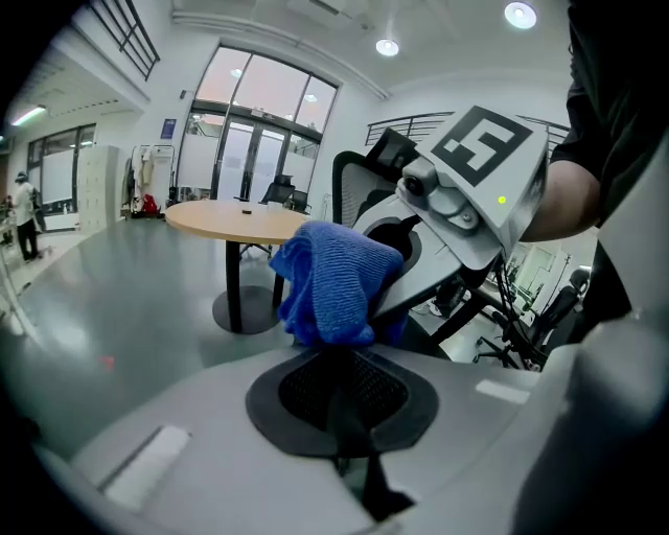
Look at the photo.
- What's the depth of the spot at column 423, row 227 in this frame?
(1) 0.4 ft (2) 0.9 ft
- 1
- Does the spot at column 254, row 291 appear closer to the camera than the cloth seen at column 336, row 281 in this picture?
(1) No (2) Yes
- 1
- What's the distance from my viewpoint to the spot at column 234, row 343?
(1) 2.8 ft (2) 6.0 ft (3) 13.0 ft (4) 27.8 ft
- 1
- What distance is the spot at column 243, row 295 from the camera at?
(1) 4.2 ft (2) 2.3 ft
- 1
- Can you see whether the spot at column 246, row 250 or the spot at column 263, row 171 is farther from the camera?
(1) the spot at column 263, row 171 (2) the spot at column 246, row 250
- 1
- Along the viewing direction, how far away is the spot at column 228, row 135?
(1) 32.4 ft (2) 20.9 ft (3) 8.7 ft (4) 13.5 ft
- 3
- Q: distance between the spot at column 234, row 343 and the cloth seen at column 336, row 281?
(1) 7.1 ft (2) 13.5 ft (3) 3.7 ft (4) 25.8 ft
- 3
